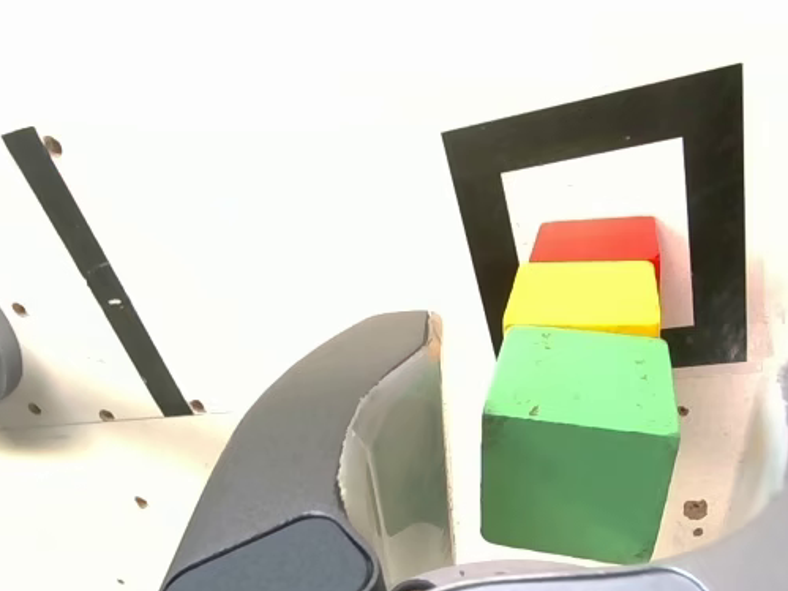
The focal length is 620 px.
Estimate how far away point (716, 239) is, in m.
0.215
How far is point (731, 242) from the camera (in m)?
0.215
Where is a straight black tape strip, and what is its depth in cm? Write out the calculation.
Position in the image: (93, 271)
Edges: (17, 132), (179, 414)
Apparent size = sqrt((179 - 17)**2 + (414 - 132)**2) = 325 px
True size ~ 14.8 cm
Distance = focal length * true size / apparent size = 620 * 14.8 / 325 = 28.2 cm
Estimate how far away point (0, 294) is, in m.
0.315
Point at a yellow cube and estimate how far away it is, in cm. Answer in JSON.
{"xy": [586, 296], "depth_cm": 16.6}
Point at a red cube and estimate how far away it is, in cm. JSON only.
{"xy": [600, 242], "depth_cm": 20.2}
